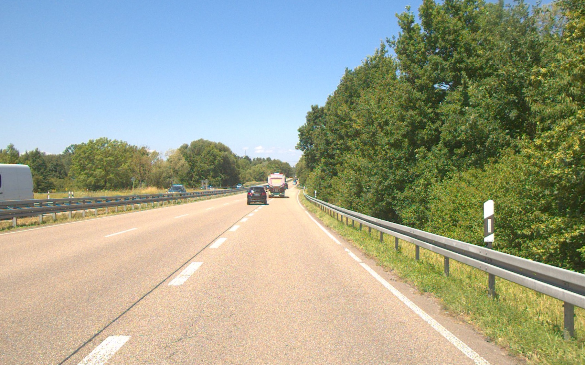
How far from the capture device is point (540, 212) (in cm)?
938

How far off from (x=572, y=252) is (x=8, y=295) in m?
9.33

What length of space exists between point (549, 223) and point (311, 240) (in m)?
9.05

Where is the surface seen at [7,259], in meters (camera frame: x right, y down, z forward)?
(-6.21, 1.61, 12.06)

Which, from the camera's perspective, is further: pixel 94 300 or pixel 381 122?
pixel 381 122

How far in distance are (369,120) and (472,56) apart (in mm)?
5353

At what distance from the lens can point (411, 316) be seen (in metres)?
6.85

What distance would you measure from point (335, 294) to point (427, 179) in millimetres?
12104

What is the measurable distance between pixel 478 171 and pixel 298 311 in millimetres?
9711

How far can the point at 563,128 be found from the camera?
9.38m

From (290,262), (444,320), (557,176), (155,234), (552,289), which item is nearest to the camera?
(552,289)

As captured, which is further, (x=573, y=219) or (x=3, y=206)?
(x=3, y=206)

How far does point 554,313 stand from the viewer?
6.47 metres

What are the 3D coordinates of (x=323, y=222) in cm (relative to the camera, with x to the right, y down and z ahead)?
(146, 177, 2562)

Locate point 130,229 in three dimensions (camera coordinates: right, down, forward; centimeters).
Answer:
(-609, 168, 2082)

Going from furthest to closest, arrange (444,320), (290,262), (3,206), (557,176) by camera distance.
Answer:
(3,206) → (290,262) → (557,176) → (444,320)

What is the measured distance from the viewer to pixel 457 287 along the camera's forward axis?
8019 millimetres

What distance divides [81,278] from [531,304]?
7111 mm

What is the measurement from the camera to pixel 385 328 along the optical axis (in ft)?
20.8

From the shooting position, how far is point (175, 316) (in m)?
6.76

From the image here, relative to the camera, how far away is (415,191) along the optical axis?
20.3 meters

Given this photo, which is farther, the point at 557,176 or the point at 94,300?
the point at 557,176

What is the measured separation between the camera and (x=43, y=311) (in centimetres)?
685
